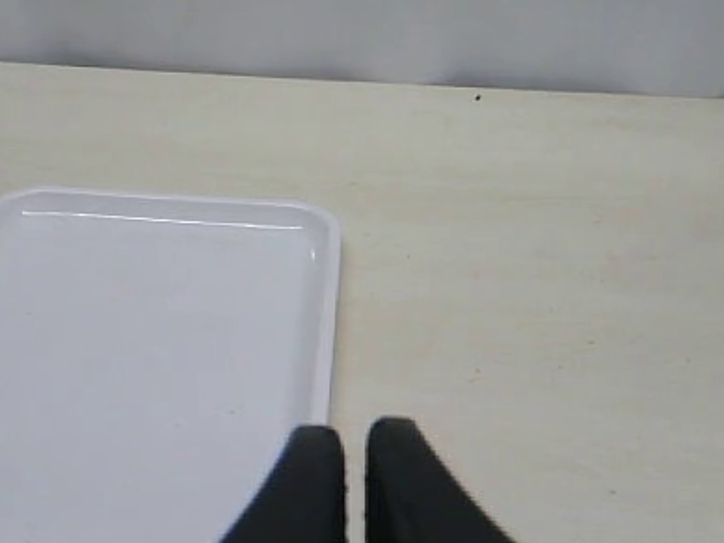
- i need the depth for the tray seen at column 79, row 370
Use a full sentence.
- The tray seen at column 79, row 370 has a depth from the camera of 15.6 inches.
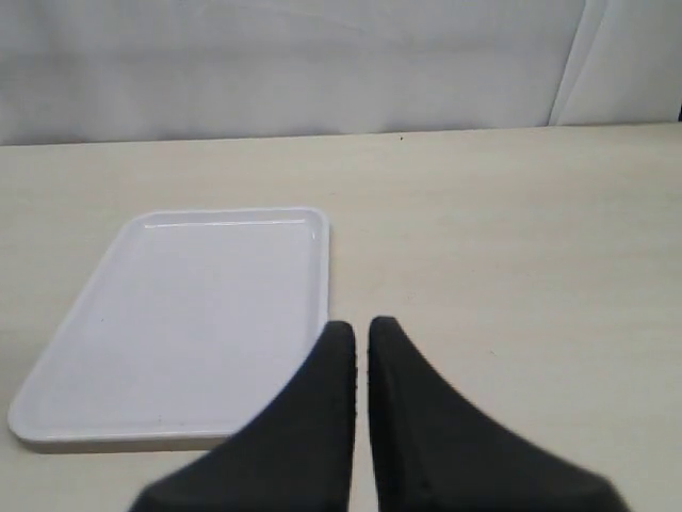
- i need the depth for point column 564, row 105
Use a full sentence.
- Point column 564, row 105 has a depth from the camera of 25.9 inches.
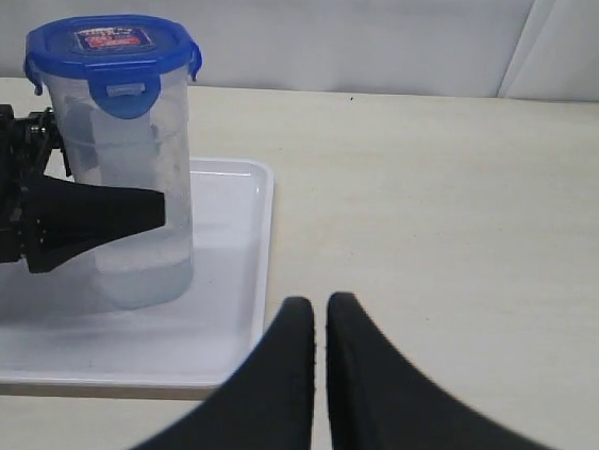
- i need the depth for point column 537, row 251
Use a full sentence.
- Point column 537, row 251 has a depth from the camera of 16.9 inches.
